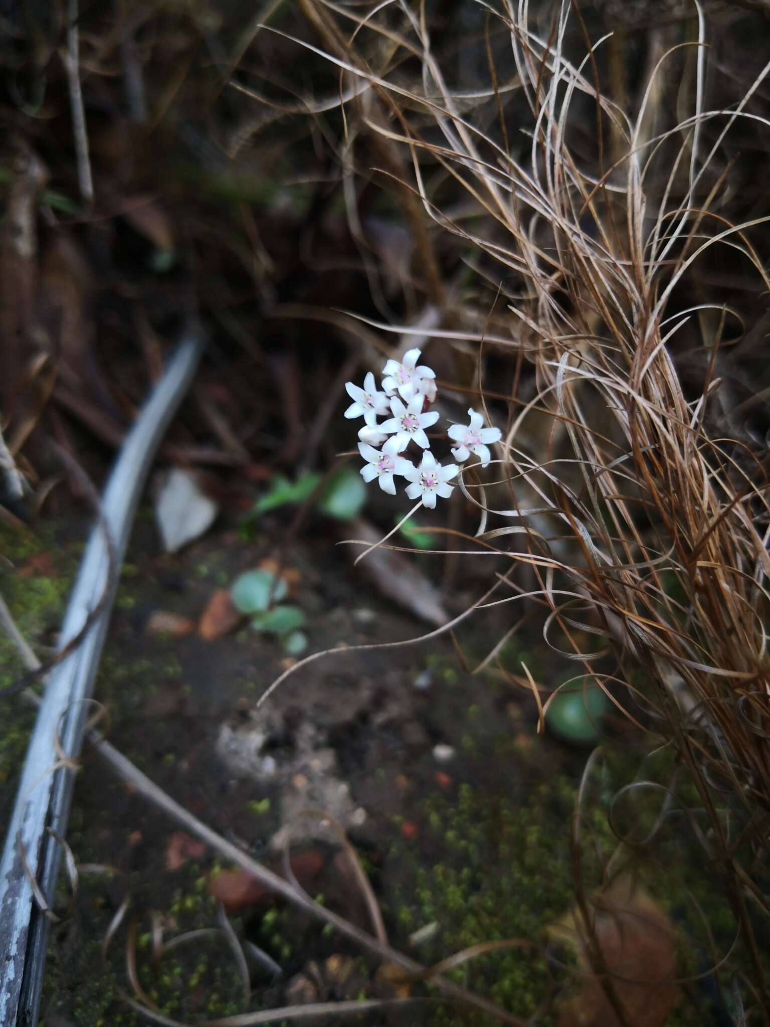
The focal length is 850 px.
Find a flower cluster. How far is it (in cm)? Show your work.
Position in the image: (409, 430)
Edges: (368, 374), (452, 489)
Apparent size = sqrt((452 - 368)^2 + (489 - 374)^2) = 142 px
Real size: about 2.5 cm
Distance = focal length * real size / apparent size = 850 * 2.5 / 142 = 15.0 cm
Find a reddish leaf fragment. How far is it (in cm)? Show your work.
Position in the image: (252, 888)
Edges: (214, 895), (323, 862)
Apparent size = sqrt((323 - 214)^2 + (895 - 862)^2) = 114 px
Real size: about 2.3 cm
Distance = focal length * real size / apparent size = 850 * 2.3 / 114 = 17.1 cm
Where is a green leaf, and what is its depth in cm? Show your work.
Position in the image: (284, 493)
Edges: (247, 515), (319, 475)
Apparent size = sqrt((319 - 247)^2 + (515 - 475)^2) = 82 px
Real size: about 2.3 cm
Distance = focal length * real size / apparent size = 850 * 2.3 / 82 = 23.8 cm
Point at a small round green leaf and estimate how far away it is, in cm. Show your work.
Position in the image: (577, 715)
Edges: (553, 732), (605, 694)
Apparent size = sqrt((605 - 553)^2 + (732 - 694)^2) = 64 px
Real size: about 1.5 cm
Distance = focal length * real size / apparent size = 850 * 1.5 / 64 = 19.9 cm
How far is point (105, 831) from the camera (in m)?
0.175
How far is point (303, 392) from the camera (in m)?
0.267
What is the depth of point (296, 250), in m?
0.265
